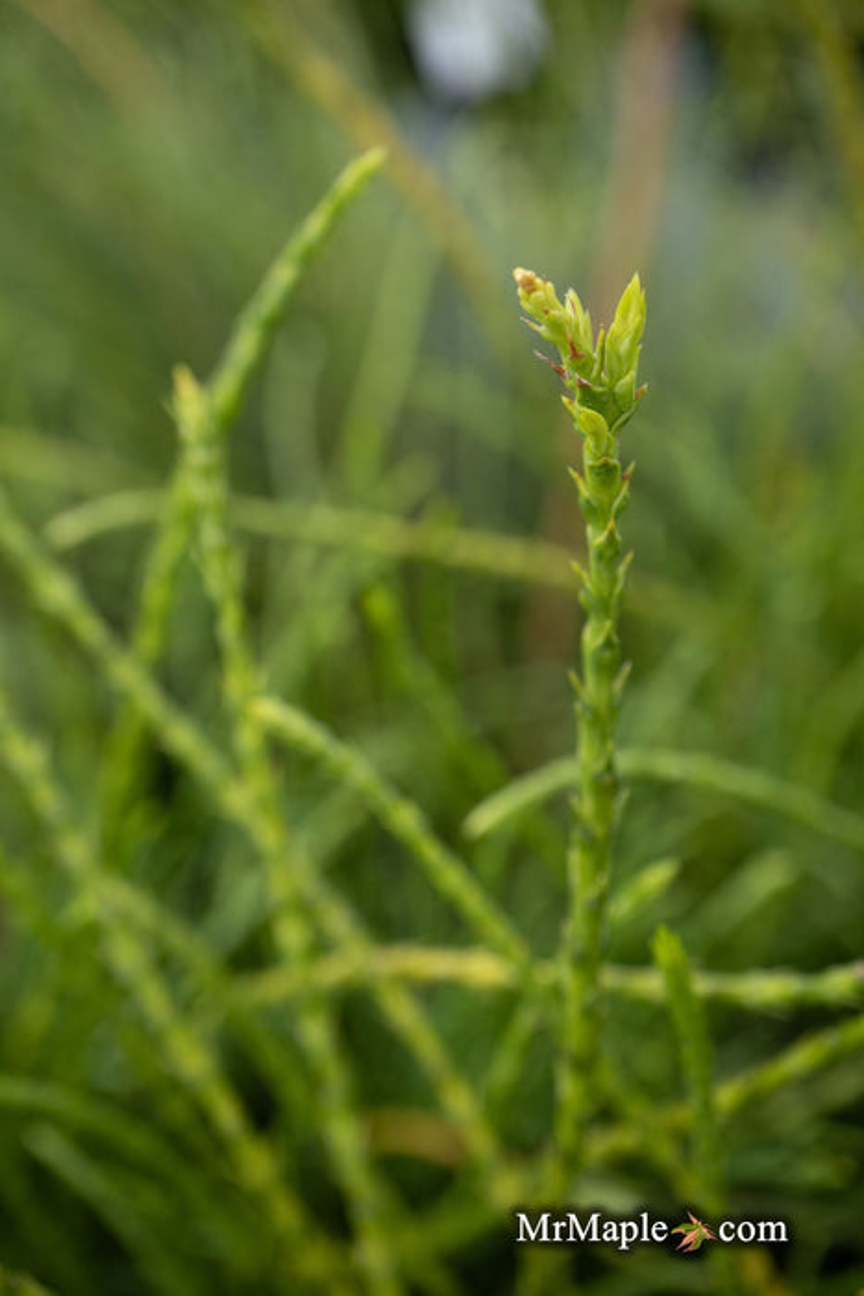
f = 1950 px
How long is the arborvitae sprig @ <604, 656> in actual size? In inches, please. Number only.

3.3

